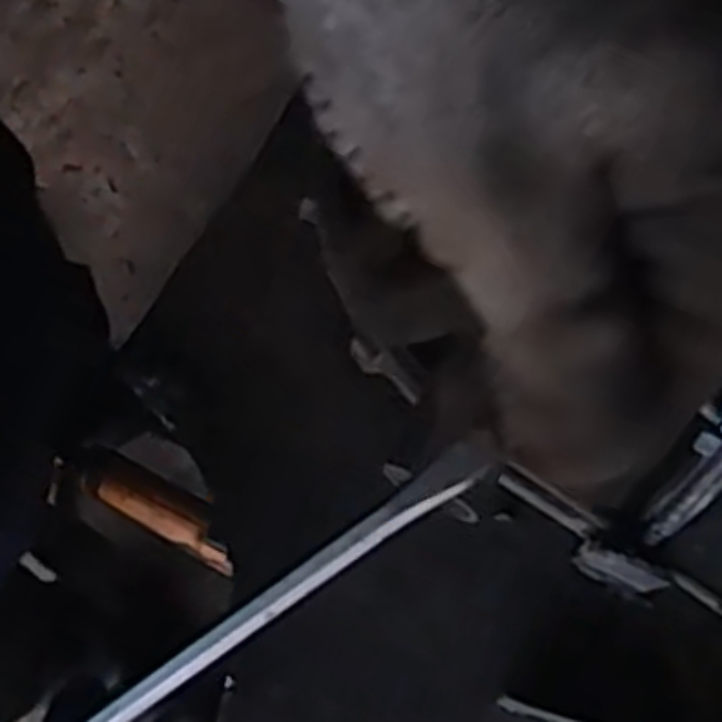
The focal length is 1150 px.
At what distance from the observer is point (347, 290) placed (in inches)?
15.94

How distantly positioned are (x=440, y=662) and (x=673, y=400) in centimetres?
17.7

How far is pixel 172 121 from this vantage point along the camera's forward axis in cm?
136.9

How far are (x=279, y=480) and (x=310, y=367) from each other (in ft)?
0.13

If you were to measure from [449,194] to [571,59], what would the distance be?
0.099 feet

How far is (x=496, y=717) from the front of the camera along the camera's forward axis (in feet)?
1.21

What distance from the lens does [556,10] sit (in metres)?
0.20

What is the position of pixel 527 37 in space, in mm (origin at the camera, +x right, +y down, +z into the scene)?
(28, -55, 194)

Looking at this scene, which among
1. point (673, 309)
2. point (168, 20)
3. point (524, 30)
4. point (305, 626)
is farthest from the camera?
point (168, 20)

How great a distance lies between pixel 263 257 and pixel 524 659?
0.16 meters

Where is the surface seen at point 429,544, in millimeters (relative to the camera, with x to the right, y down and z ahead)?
(22, 61, 384)

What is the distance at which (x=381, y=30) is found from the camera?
198 mm

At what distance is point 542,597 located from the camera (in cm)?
38.3

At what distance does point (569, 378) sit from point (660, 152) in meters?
0.04

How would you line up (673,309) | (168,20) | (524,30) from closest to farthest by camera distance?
(524,30) → (673,309) → (168,20)

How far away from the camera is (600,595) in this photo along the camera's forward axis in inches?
15.06

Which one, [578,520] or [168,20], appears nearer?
[578,520]

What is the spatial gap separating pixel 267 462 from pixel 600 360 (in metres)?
0.19

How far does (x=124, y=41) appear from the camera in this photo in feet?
4.54

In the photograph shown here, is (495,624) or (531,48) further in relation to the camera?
(495,624)

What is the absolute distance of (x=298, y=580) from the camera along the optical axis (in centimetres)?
24.2

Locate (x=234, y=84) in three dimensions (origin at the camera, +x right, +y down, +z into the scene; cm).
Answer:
(-15.4, -33.4, 137.4)

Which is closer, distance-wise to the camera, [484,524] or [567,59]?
[567,59]
